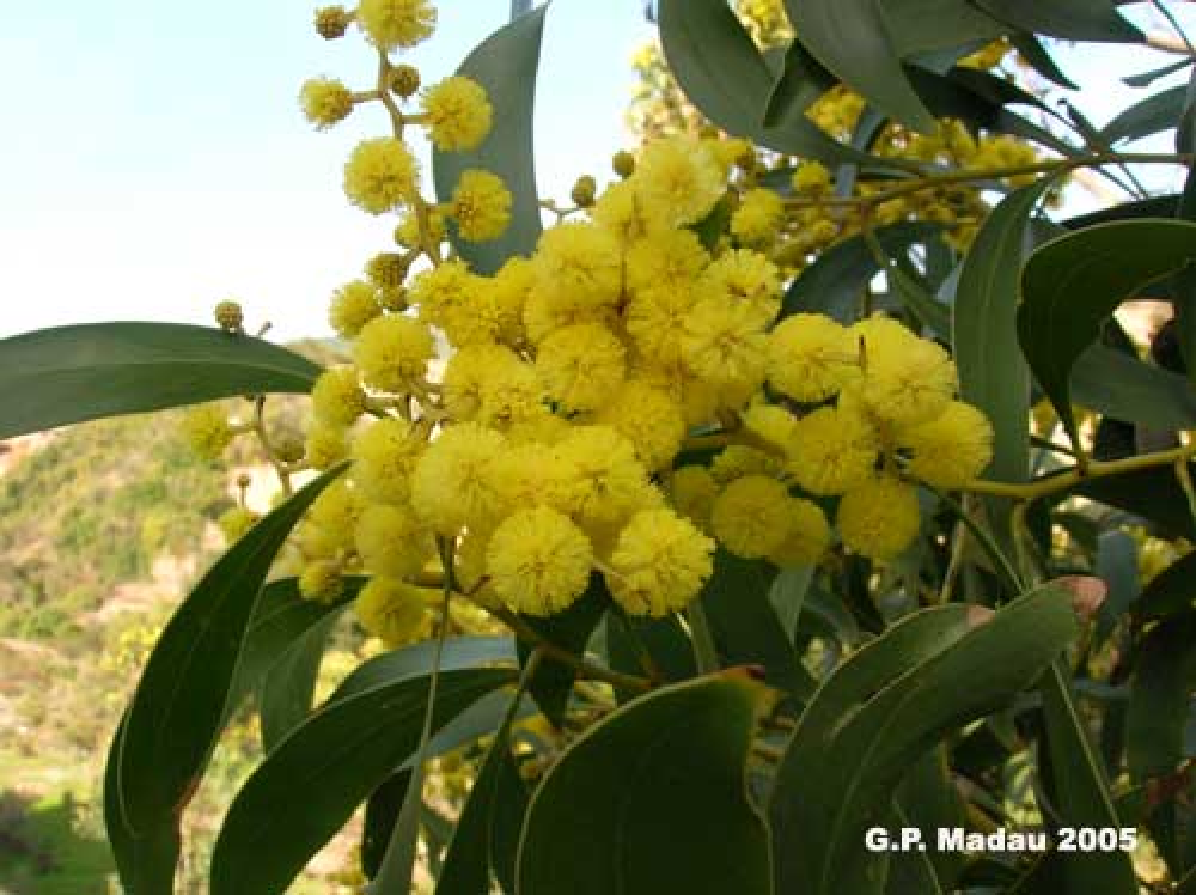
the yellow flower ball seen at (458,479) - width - 1 centimetre.
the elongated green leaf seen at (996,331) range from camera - 24 centimetres.
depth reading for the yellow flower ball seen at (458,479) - 19 centimetres.
